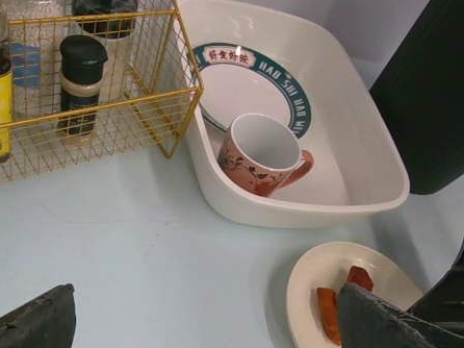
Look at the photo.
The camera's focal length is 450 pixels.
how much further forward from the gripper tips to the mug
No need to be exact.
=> Approximately 12 in.
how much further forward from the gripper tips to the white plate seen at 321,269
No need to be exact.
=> Approximately 9 in.
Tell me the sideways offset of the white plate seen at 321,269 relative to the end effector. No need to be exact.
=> Right: 5 in.
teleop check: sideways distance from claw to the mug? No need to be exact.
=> Right: 3 in.
